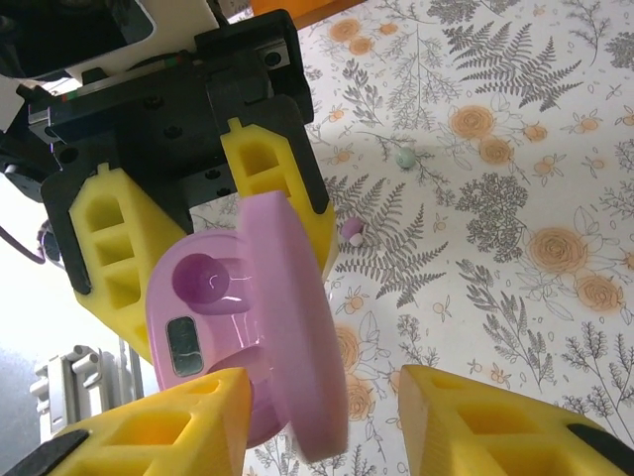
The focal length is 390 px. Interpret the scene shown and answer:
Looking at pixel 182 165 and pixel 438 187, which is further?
pixel 438 187

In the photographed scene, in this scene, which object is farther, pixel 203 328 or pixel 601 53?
pixel 601 53

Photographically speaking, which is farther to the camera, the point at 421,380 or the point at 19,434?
the point at 19,434

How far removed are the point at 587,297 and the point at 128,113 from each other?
320 mm

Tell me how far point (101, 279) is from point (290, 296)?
71mm

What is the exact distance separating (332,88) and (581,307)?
331mm

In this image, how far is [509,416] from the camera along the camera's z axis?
6.9cm

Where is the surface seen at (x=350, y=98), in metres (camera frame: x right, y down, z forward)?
(0.034, -0.156, 0.433)

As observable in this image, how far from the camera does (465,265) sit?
0.321m

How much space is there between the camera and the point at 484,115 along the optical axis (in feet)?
1.236

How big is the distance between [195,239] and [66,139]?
0.206ft

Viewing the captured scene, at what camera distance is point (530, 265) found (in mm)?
307

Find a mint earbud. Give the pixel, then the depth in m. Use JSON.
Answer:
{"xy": [404, 158], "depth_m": 0.372}

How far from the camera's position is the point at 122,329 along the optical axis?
0.113 m

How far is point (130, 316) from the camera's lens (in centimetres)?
11.3

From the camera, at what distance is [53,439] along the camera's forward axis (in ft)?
0.202

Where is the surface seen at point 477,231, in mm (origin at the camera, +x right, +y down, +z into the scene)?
(135, -5, 330)

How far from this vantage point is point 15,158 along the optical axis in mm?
324

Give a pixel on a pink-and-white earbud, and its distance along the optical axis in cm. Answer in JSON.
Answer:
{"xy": [353, 232], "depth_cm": 35.3}
